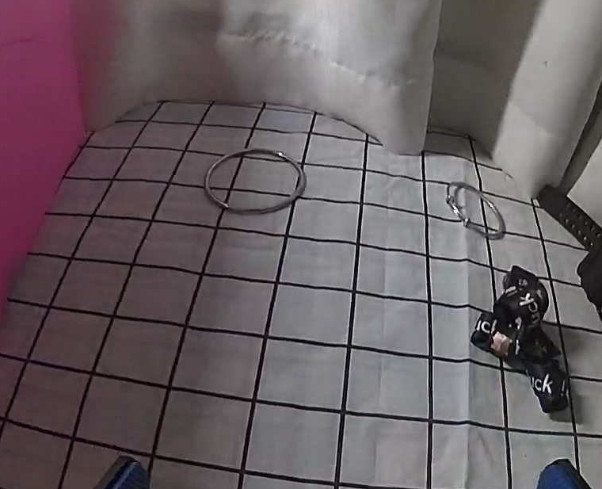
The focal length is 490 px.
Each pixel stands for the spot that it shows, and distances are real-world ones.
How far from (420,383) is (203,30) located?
330mm

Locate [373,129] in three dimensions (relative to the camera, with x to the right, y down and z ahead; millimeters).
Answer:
(56, -93, 380)

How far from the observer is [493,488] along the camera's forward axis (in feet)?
0.700

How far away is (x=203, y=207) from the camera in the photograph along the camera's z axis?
337 millimetres

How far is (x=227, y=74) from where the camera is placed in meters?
0.414

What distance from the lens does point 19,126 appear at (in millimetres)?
265

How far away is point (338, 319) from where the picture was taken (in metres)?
0.279

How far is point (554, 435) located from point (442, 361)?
8.1 cm

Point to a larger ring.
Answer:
[255,181]

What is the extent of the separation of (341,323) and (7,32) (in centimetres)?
26.1

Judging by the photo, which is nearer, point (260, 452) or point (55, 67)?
point (260, 452)

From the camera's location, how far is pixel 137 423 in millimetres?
231

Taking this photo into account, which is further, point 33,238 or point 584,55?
point 33,238

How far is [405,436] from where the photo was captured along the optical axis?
0.232 metres

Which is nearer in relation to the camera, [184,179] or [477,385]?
[477,385]

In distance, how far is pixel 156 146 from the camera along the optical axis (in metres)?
0.380

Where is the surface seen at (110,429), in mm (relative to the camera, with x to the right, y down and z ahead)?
(-102, 93, 228)

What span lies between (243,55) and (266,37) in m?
0.026

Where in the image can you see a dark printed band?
[525, 338]

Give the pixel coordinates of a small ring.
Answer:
(475, 208)
